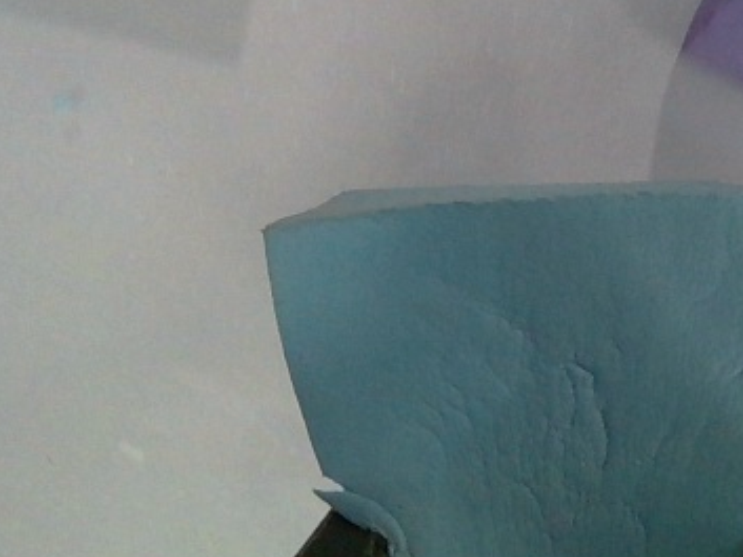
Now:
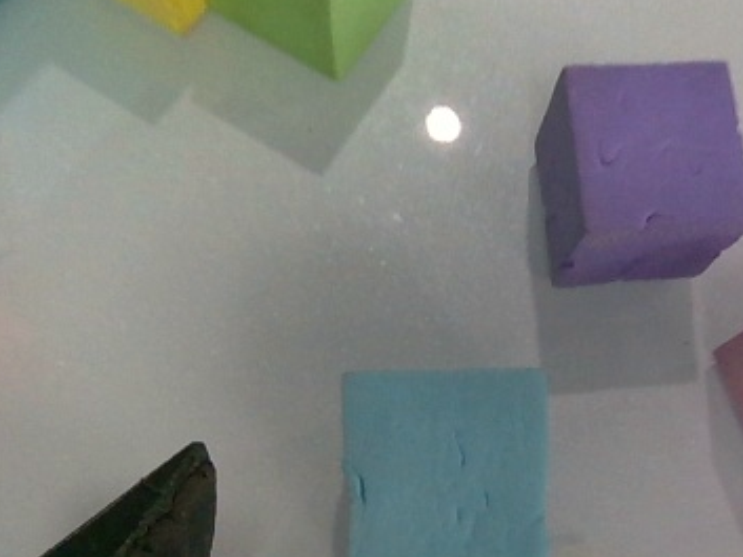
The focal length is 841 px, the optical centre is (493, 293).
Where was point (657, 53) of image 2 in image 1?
out of view
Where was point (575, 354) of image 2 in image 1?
out of view
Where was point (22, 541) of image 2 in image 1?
out of view
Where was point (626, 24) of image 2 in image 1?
out of view
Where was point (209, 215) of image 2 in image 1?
out of view
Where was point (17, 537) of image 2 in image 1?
out of view
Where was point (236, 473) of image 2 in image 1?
out of view
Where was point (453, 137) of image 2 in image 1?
out of view
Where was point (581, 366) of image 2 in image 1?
out of view
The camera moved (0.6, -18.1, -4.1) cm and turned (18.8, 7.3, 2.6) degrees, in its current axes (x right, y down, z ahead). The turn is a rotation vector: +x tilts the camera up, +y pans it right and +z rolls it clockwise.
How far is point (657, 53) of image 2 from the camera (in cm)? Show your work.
Same point in image 1: out of view, so can't triangulate
Estimated depth ≈ 32.8 cm
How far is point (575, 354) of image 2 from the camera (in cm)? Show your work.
Same point in image 1: out of view, so can't triangulate
Estimated depth ≈ 29.2 cm
